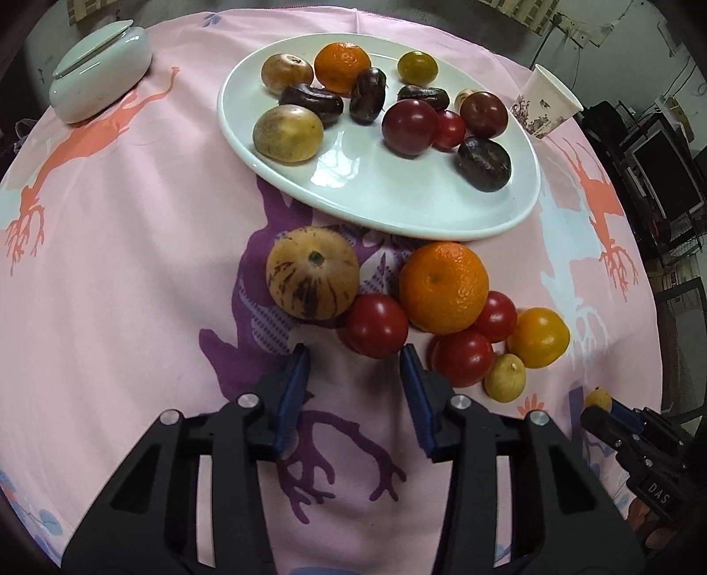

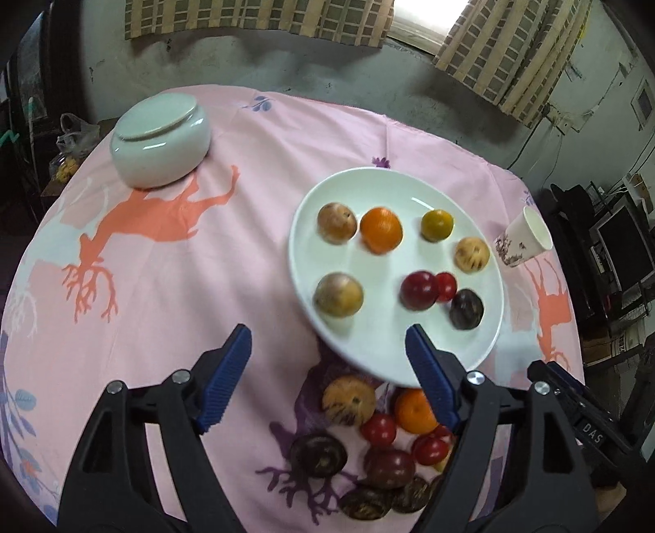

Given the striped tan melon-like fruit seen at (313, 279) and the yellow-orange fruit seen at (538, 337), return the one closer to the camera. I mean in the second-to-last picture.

striped tan melon-like fruit

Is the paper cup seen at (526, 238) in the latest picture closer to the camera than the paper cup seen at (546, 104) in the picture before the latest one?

Nope

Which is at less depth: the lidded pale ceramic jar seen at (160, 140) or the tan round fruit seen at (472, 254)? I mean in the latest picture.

lidded pale ceramic jar

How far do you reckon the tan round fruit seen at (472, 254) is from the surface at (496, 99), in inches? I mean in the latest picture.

26.5

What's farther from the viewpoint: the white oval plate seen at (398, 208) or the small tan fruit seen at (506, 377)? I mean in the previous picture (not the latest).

white oval plate

